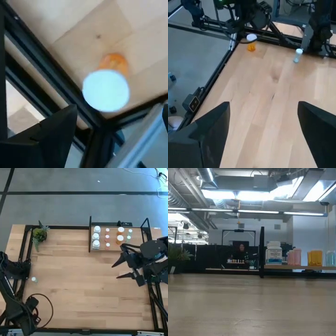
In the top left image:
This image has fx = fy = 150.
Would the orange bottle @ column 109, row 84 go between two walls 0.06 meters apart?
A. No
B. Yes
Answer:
B.
